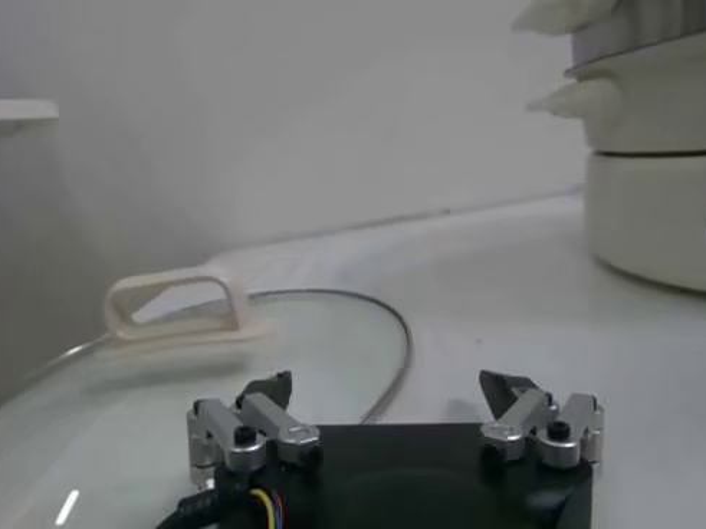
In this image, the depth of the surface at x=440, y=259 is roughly 46.9 cm.
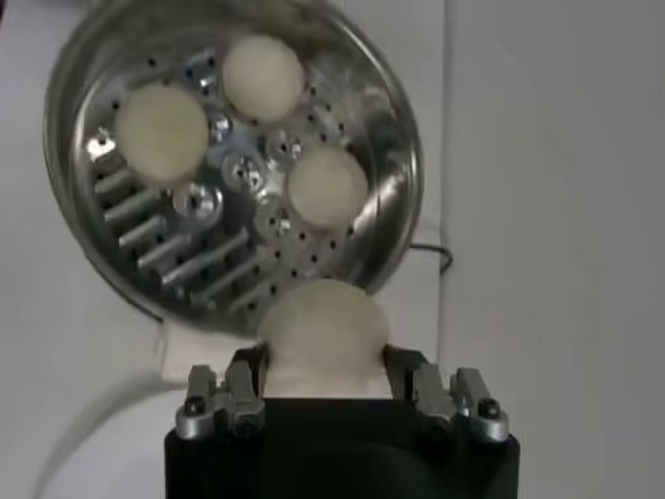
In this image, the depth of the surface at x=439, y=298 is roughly 62.9 cm.
